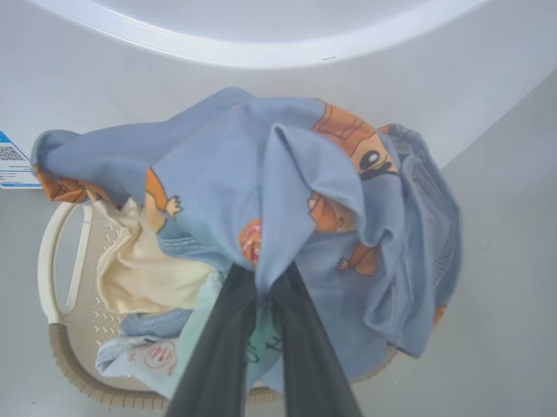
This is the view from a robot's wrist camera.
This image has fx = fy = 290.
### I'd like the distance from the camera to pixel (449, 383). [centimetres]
Approximately 35.1 cm.

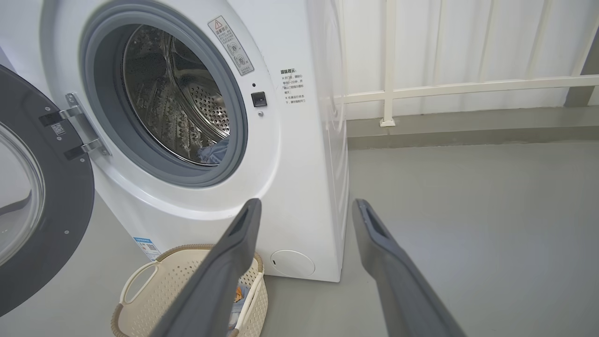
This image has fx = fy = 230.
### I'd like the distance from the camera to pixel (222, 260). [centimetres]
Approximately 7.0 cm.

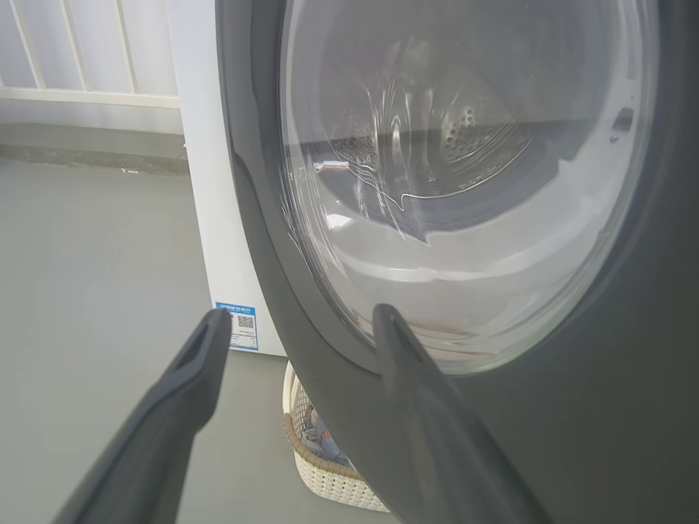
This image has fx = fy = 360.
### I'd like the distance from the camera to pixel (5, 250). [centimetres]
Approximately 76.8 cm.

